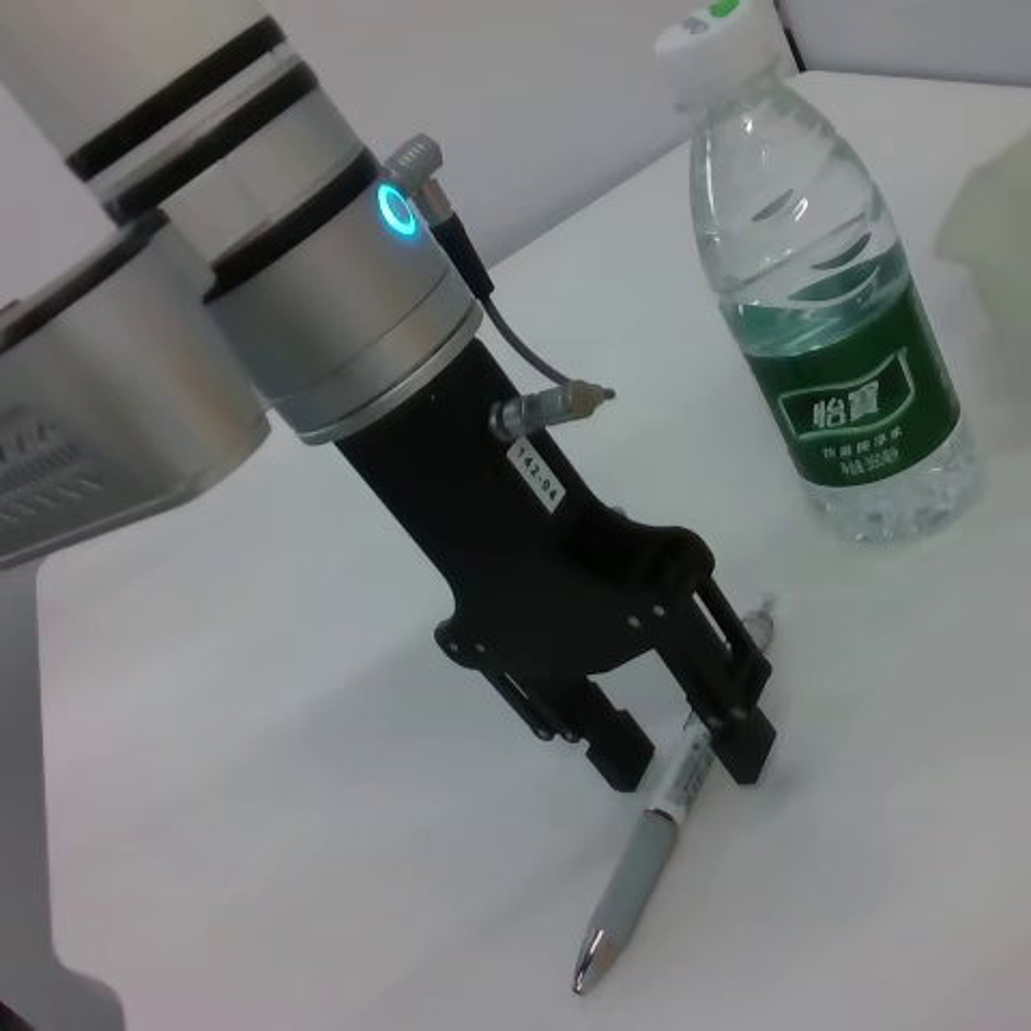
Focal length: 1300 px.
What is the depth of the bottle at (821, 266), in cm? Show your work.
Physical span ≈ 5.8 cm
Edge pixels: (719, 307), (899, 236)
Apparent span = √((899 - 719)² + (307 - 236)²) = 193 px
Distance = focal length · physical span / apparent span = 1300 · 5.8 / 193 = 39.1 cm
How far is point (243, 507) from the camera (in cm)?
72.6
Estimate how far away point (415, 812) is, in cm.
44.2
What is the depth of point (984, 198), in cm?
49.4
